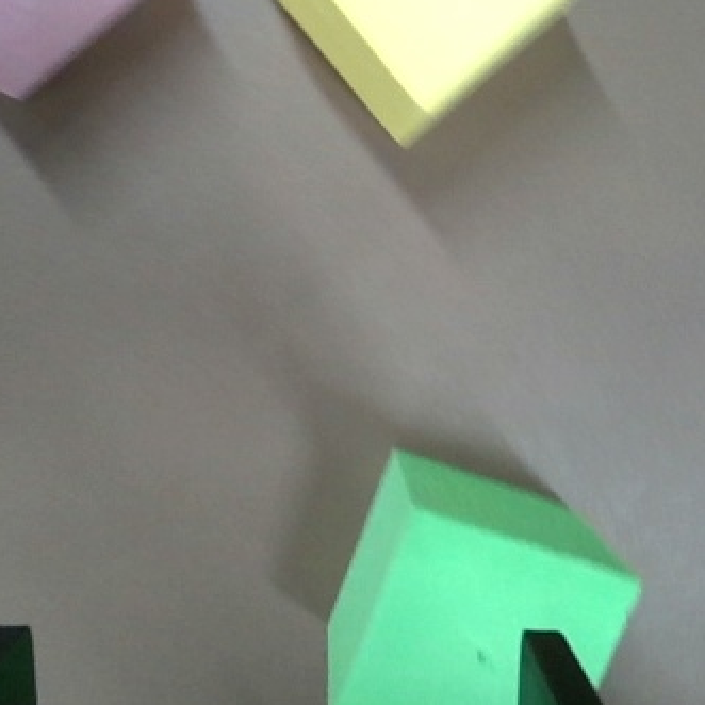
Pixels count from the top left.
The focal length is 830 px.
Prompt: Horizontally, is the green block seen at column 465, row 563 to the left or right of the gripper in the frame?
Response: right

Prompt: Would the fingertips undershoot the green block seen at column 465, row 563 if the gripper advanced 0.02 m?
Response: yes

